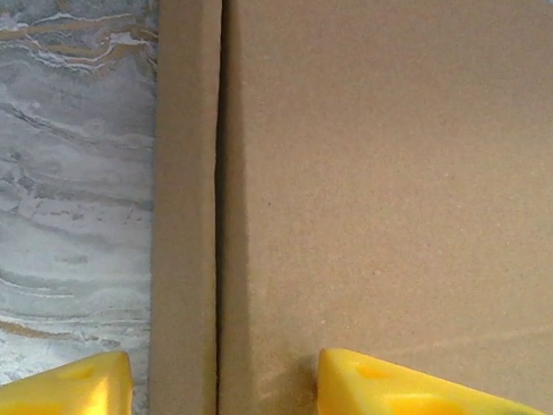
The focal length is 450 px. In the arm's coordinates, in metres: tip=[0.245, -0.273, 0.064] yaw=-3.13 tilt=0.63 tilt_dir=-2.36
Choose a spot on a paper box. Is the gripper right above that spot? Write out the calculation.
Paper box: at (364, 191)
Where the gripper would land: (209, 366)
Gap right in the picture: about 0.041 m
Gap up in the picture: about 0.039 m
Picture right, in the arm's axes = (cos(yaw), sin(yaw)) = (cos(-3.13), sin(-3.13)) = (-1.000, -0.012)
Picture up, in the arm's axes = (-sin(yaw), cos(yaw)) = (0.012, -1.000)
Move = gap right * picture right + gap up * picture up = 0.041 * (-1.000, -0.012) + 0.039 * (0.012, -1.000) = (-0.041, -0.039) m
New position = tip + move = (0.245, -0.273) + (-0.041, -0.039) = (0.204, -0.312) m
Distance to move = sqrt((-0.041)^2 + (-0.039)^2) = 0.057 m
Lined up (within 0.02 m)? 0.057 >= 0.02, so no
